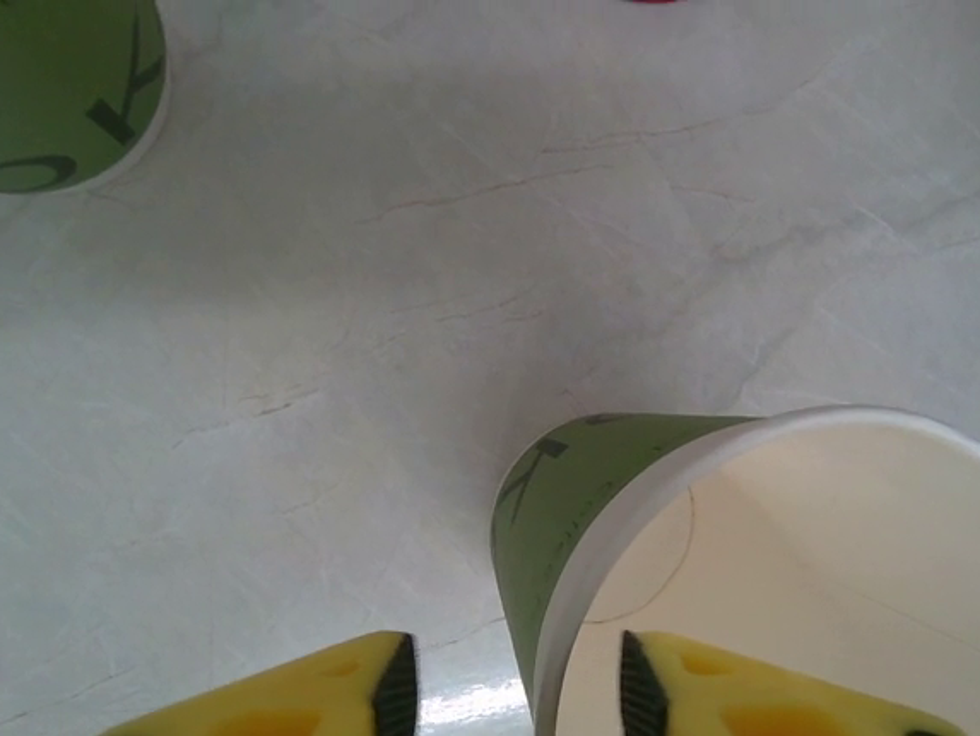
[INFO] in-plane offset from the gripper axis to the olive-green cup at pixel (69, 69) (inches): left by 3, then up by 3
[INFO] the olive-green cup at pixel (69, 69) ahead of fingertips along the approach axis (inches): 2
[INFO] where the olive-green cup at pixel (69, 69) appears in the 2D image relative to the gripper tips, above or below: above
